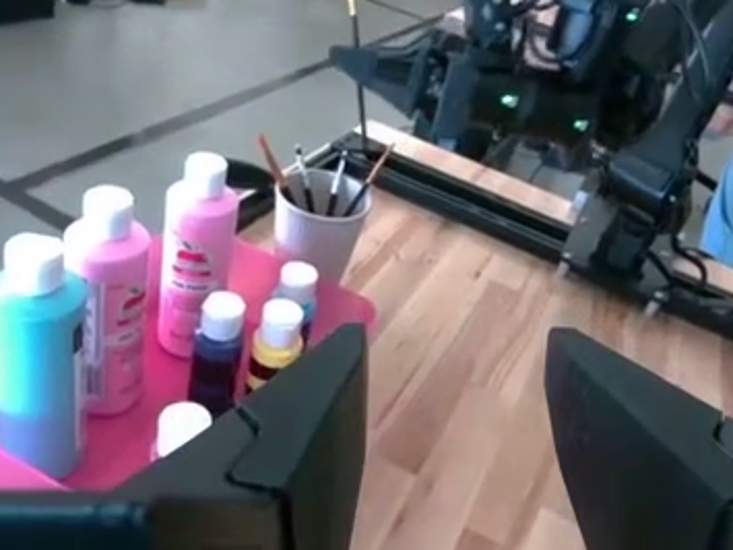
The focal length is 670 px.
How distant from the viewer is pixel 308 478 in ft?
0.218

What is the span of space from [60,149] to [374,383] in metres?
2.224

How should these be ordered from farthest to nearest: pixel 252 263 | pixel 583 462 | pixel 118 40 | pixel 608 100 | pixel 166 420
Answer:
pixel 118 40 → pixel 252 263 → pixel 608 100 → pixel 166 420 → pixel 583 462

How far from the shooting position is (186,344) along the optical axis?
52.6cm

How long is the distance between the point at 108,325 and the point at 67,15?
3.657m

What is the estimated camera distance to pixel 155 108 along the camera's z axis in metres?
2.854

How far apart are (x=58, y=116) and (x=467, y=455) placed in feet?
8.428

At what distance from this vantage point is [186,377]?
52.1 centimetres

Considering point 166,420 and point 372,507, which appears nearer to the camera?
point 166,420

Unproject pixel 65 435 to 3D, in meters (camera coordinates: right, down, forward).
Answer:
(-0.178, 0.095, 0.407)

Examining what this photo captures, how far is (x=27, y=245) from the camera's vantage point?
349 millimetres

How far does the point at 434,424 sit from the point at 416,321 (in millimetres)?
127

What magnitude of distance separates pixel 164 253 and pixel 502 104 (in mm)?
271

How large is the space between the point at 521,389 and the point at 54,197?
197.5 centimetres

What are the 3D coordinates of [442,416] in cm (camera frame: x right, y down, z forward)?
(6.2, 11.4, 54.4)

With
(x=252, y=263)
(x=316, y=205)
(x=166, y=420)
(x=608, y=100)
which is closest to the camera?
(x=166, y=420)

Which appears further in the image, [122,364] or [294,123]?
[294,123]

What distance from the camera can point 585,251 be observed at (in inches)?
30.12

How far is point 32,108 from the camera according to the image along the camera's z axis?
2.620 m

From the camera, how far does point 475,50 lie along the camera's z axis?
1.548 feet

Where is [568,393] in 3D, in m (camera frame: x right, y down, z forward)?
(0.028, 0.016, 0.092)

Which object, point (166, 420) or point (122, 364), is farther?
point (122, 364)

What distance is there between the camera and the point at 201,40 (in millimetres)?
3657
